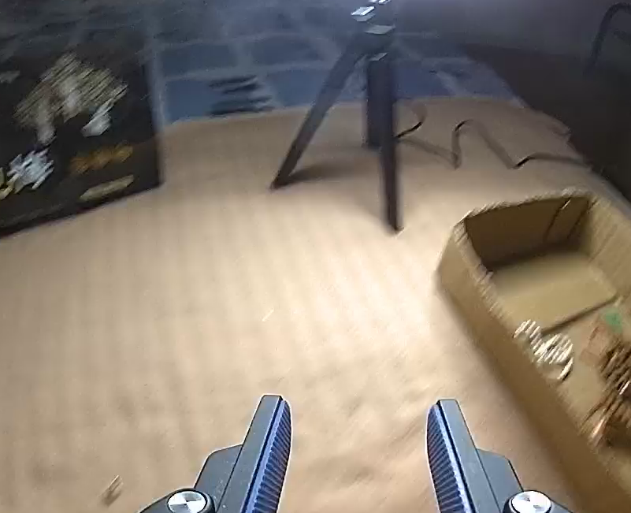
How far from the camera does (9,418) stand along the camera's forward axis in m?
0.272

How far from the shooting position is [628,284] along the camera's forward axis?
1.186ft

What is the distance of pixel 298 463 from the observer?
0.272 meters

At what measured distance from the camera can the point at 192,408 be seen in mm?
294

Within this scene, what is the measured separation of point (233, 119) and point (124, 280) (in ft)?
0.820

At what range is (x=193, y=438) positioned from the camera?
279mm

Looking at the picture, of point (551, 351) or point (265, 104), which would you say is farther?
point (265, 104)

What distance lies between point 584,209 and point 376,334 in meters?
0.229

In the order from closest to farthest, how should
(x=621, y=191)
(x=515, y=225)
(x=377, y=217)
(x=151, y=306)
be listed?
1. (x=151, y=306)
2. (x=515, y=225)
3. (x=377, y=217)
4. (x=621, y=191)

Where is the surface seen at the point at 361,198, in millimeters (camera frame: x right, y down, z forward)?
(43, -56, 457)

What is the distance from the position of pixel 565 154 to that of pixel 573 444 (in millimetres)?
437

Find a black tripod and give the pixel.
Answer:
(378, 139)

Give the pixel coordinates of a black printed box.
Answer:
(39,139)

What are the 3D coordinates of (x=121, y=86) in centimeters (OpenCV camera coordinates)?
(-16.9, -14.8, 38.0)

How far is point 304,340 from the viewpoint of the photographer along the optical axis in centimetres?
33.8

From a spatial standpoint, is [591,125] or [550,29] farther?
[550,29]

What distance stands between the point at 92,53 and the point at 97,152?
8.9 centimetres

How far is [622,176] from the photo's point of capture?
1.159 metres

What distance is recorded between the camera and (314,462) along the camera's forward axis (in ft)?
0.895
